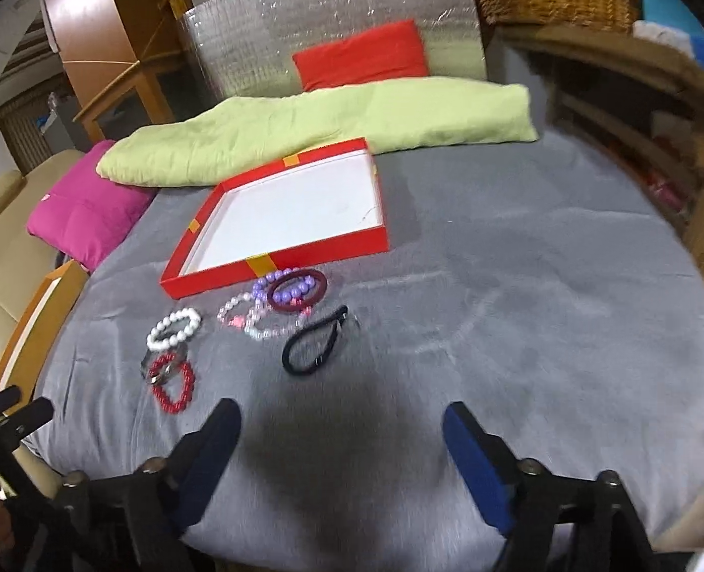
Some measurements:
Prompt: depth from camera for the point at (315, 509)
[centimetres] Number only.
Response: 16.2

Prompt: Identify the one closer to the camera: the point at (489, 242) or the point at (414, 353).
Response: point at (414, 353)

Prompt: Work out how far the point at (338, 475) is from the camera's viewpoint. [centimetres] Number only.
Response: 17.4

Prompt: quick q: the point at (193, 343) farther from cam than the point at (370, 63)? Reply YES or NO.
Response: NO

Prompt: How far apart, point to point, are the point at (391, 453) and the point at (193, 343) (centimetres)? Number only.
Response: 22.1

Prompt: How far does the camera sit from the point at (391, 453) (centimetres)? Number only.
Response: 17.6

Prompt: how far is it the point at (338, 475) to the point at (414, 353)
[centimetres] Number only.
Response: 10.1

